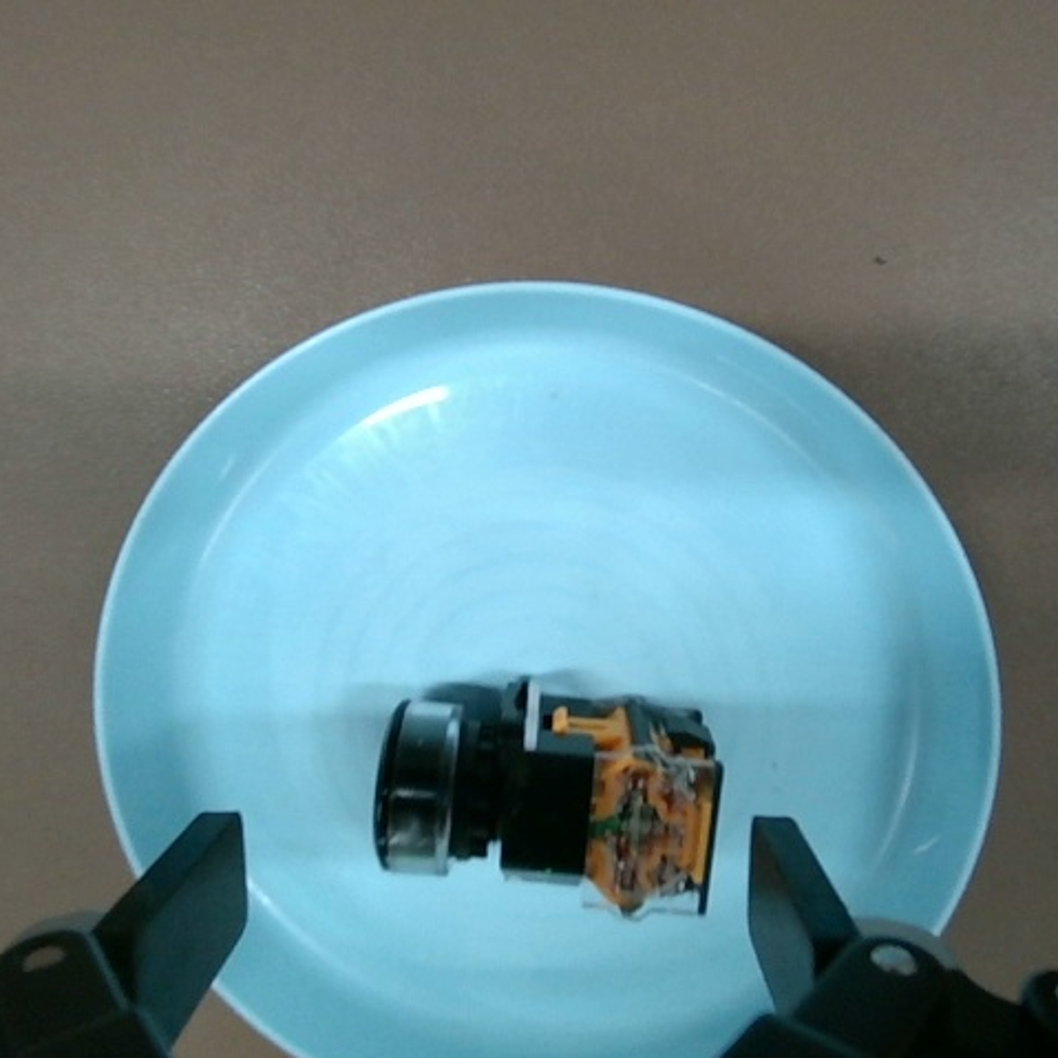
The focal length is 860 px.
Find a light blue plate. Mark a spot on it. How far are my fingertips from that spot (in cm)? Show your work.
Where the fingertips would meet: at (496, 863), depth: about 16.4 cm
Light blue plate: at (584, 487), depth: about 18.0 cm
Forward = object depth - fingertip depth = 18.0 - 16.4 = 1.6 cm
Right of the fingertips: about 1.7 cm
Down from the fingertips: about -7.3 cm
Distance = sqrt(forward^2 + right^2 + down^2) = sqrt(1.6^2 + 1.7^2 + (-7.3)^2) = 7.7 cm
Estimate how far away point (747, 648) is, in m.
0.184
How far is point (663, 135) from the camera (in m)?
0.170
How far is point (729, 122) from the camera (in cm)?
16.9
